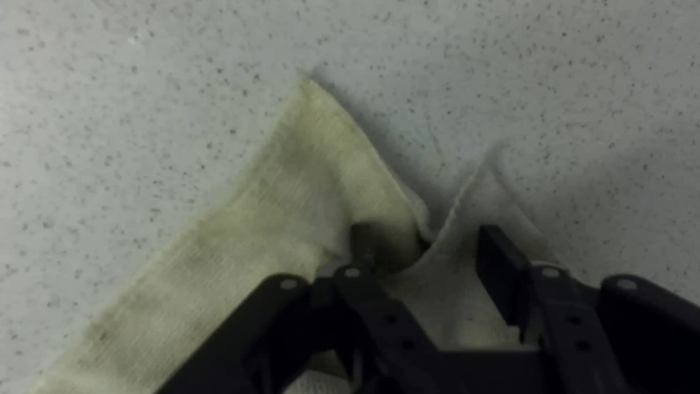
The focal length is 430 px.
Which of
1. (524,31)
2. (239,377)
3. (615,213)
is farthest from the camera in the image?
(615,213)

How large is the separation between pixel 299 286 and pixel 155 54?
0.302 feet

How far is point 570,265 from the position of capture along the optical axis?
19.2 centimetres

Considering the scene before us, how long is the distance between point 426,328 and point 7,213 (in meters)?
0.161

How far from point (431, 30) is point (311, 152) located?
63mm

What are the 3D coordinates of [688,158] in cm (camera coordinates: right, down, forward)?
(14.9, -1.7, 19.0)

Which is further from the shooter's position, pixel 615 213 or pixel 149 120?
pixel 615 213

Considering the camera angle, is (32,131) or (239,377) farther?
(32,131)

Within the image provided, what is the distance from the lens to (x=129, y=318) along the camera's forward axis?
0.515ft

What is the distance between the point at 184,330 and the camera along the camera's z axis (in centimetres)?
15.9

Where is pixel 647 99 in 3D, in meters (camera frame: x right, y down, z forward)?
(0.123, -0.040, 0.179)

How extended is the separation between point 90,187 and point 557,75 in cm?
18.0

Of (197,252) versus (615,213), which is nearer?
(197,252)

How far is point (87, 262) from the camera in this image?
0.509 feet

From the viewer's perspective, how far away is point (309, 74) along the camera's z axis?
152 millimetres

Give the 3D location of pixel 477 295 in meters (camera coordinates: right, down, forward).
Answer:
(0.054, 0.041, 0.180)

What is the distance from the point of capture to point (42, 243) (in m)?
0.151

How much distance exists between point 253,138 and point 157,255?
0.185ft

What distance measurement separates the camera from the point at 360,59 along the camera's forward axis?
155mm

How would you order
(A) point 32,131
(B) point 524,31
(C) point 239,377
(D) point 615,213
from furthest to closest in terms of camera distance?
(D) point 615,213 > (B) point 524,31 > (A) point 32,131 > (C) point 239,377

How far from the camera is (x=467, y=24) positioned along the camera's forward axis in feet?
0.518

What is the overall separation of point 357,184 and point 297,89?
41mm

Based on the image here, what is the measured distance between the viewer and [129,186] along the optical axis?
0.151 m
